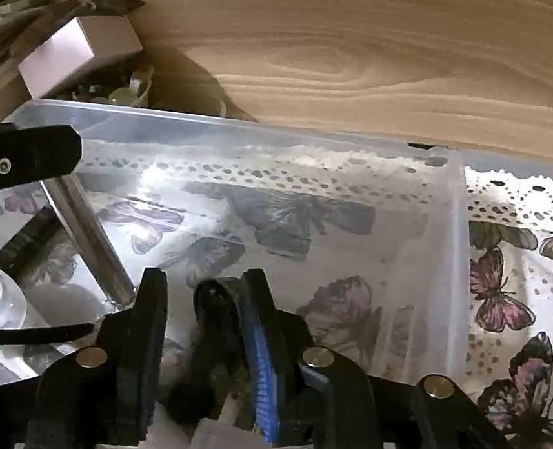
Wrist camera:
the spot at pixel column 78, row 115–the spot at pixel column 70, row 310 distance (cm):
12
the spot at pixel column 213, row 440–the spot at pixel column 530, row 326 distance (cm):
17
the spot at pixel column 521, row 315–the spot at pixel column 326, row 135 distance (cm):
15
nearer to lens (the spot at pixel column 360, row 29 / the spot at pixel column 521, row 315):
spot at pixel column 521, row 315
range to the spot at pixel column 78, row 115 (cm):
21
distance from camera to the spot at pixel column 326, row 135 (cm):
18
farther one between the spot at pixel column 213, row 440 and the spot at pixel column 70, row 310:
spot at pixel column 70, row 310
the spot at pixel column 530, row 326 range from camera (cm):
18
